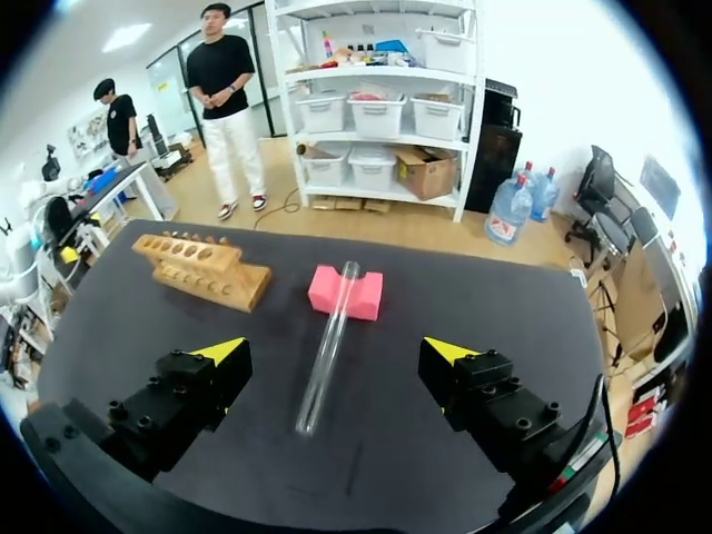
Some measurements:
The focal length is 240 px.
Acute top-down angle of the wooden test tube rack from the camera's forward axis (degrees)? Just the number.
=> 77
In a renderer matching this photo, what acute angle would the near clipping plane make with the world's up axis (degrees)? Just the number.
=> 50
